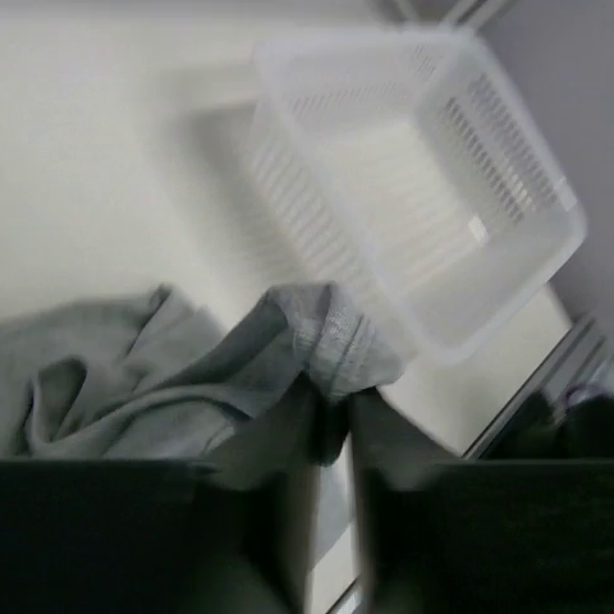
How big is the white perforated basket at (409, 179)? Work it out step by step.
Real size ≈ 26.5 cm
Edge pixels: (325, 30), (494, 330)
Size in pixels = sqrt((494 - 325)^2 + (330 - 30)^2) = 344 px
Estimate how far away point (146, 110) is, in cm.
38.9
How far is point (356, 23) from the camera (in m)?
0.613
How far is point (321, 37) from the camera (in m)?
0.380
